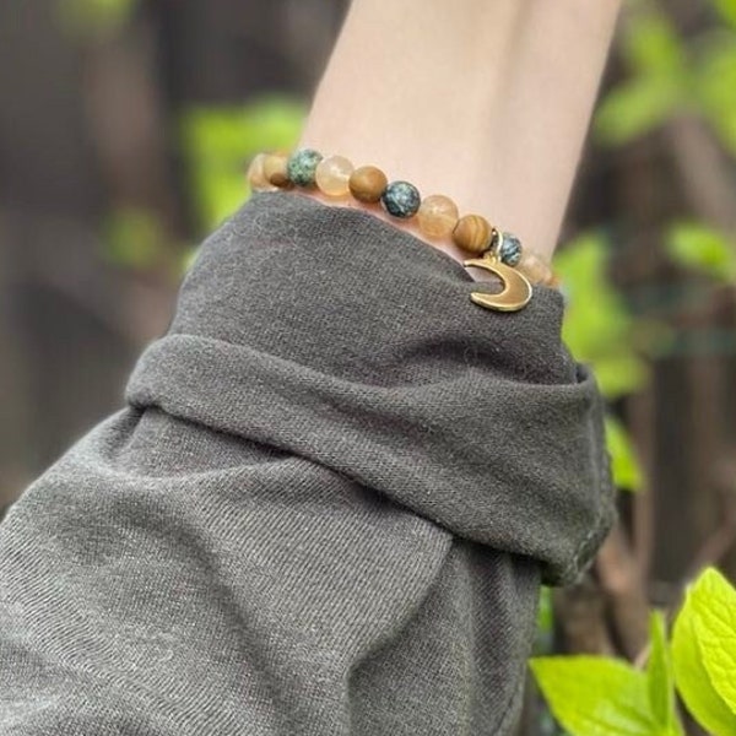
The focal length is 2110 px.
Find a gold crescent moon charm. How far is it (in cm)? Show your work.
Position in the image: (509, 290)
Edge pixels: (470, 259), (525, 306)
Size in the image = √((525 - 470)² + (306 - 259)²) = 72 px
True size ≈ 1.5 cm
Depth = focal length × true size / size in the image = 2110 × 1.5 / 72 = 44.0 cm
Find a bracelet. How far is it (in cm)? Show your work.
Position in the image: (407, 207)
Edge pixels: (258, 153), (557, 283)
Size in the image = √((557 - 258)² + (283 - 153)²) = 326 px
True size ≈ 6.9 cm
Depth = focal length × true size / size in the image = 2110 × 6.9 / 326 = 44.7 cm
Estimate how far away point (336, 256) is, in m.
0.440
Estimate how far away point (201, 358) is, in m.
0.433
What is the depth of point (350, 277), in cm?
43.7
